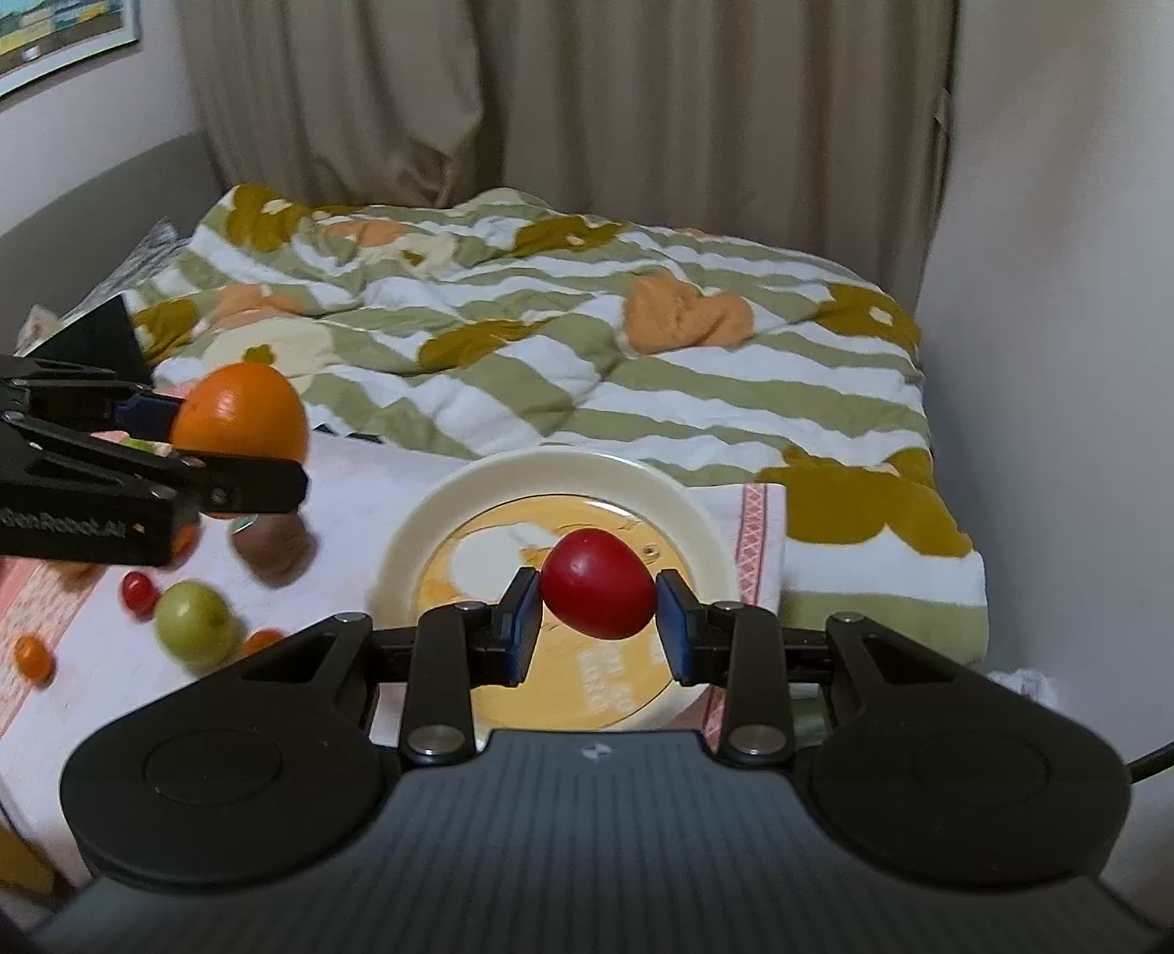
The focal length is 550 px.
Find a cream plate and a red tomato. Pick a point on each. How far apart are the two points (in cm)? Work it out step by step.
Cream plate: at (441, 507), depth ≈ 32.9 cm
Red tomato: at (599, 584), depth ≈ 13.2 cm
Difference across the image ≈ 9.6 cm
Depth difference = 32.9 - 13.2 = 19.7 cm
Distance = √(difference across the image² + depth difference²) = √(9.6² + 19.7²) = 21.9 cm
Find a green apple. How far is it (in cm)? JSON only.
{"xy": [193, 613], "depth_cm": 24.0}
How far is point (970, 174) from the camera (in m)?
0.779
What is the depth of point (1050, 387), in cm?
55.3
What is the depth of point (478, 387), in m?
0.679
